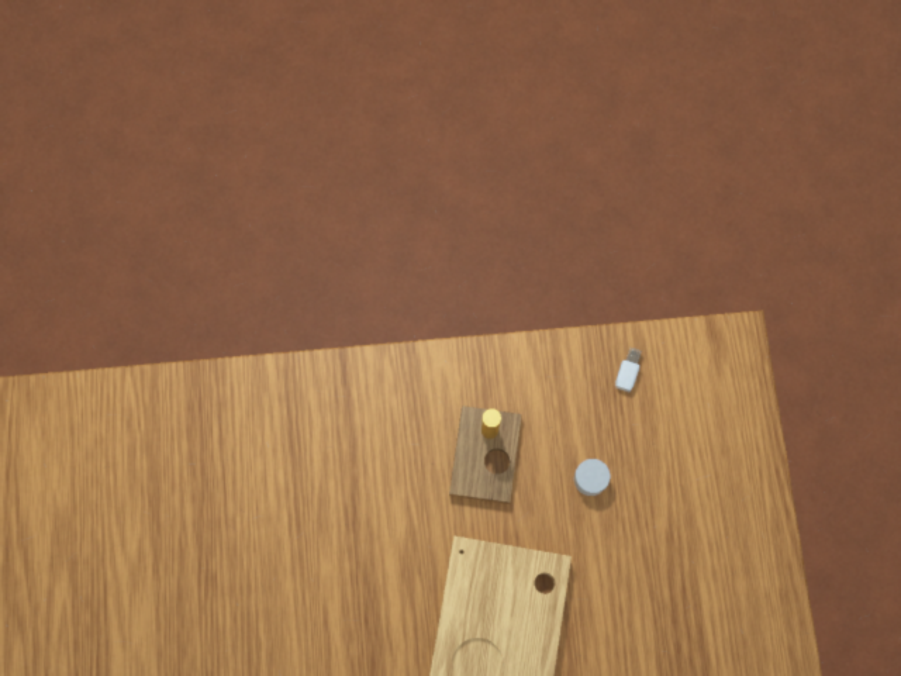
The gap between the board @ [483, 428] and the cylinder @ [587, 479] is 0.058 meters.
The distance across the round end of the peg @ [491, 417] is 0.017 meters.
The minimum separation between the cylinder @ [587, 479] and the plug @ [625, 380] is 0.078 meters.
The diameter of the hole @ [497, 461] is 0.025 meters.
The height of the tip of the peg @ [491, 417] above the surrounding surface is 0.062 meters.
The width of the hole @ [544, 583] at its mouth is 0.020 meters.
